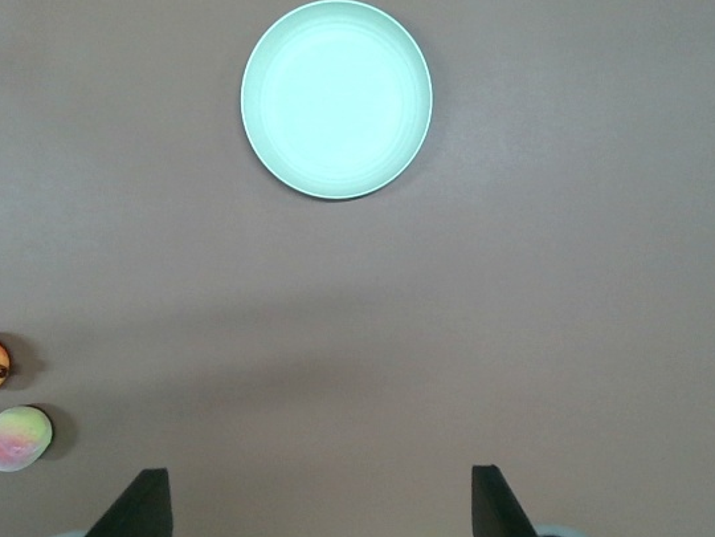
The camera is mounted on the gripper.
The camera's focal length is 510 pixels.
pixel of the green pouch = no green pouch in view
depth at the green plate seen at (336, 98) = 24.4 inches
